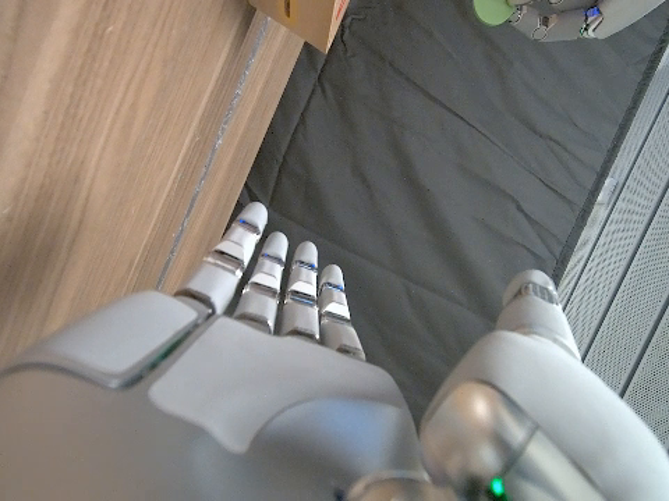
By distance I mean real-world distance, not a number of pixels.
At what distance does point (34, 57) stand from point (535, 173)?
948 millimetres

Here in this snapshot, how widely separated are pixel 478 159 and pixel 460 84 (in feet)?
0.558

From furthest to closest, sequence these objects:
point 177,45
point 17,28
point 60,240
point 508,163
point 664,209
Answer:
point 664,209
point 508,163
point 177,45
point 60,240
point 17,28

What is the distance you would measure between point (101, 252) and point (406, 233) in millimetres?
626

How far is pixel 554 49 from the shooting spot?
79.3cm

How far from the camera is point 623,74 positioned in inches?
33.02

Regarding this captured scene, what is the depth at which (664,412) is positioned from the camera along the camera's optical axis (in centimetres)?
108.0

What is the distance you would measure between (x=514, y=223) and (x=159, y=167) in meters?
0.824

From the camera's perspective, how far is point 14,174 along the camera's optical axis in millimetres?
151

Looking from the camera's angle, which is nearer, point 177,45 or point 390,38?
point 177,45

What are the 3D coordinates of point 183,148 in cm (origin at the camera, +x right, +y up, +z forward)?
(-14.5, 9.1, 30.5)

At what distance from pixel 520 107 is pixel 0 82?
3.068 ft

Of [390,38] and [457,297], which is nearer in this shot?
[390,38]

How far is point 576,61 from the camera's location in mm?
809

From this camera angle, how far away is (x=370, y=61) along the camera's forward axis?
27.66 inches

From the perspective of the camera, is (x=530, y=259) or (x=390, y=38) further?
(x=530, y=259)

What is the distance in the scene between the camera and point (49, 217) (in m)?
0.181

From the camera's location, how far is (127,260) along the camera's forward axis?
28.4 centimetres

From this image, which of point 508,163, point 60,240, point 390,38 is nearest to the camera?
point 60,240

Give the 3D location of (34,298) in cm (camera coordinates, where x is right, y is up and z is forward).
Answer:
(-18.4, -2.8, 19.3)

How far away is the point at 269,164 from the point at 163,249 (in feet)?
1.211

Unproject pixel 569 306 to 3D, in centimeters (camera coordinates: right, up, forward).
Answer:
(120.4, -26.9, 155.3)

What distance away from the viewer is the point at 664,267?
1.263m
